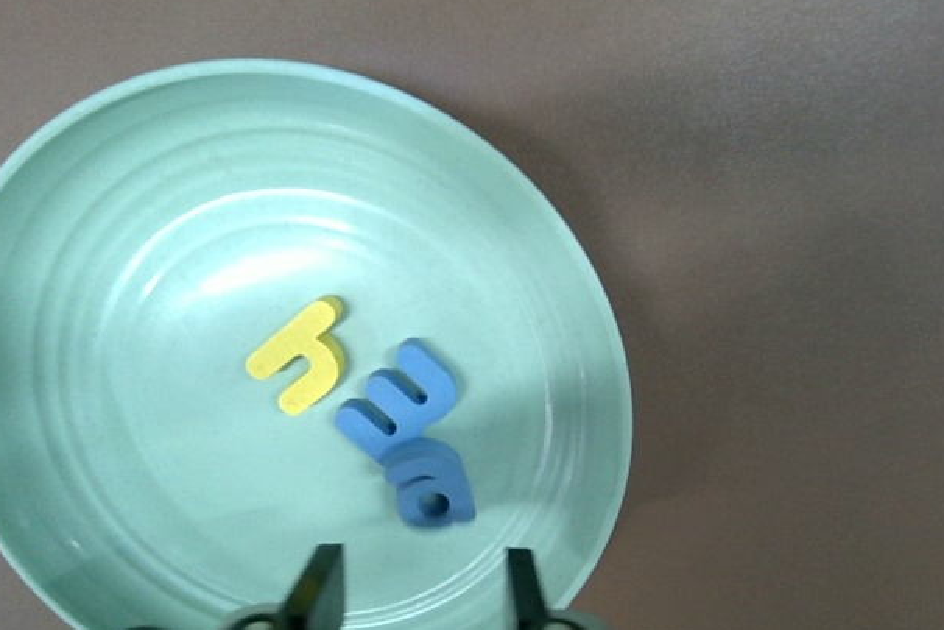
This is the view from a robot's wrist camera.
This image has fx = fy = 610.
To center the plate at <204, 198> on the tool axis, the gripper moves 6 centimeters to the left and 11 centimeters up.
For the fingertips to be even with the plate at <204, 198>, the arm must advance 2 centimeters.
